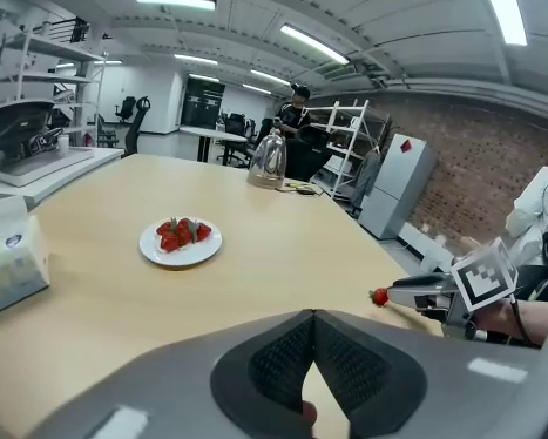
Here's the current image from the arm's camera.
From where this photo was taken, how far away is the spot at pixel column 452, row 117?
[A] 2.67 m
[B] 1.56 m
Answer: B
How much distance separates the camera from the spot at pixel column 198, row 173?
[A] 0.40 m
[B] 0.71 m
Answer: B
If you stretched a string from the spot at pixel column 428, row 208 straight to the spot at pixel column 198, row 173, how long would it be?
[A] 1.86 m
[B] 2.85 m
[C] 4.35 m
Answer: B
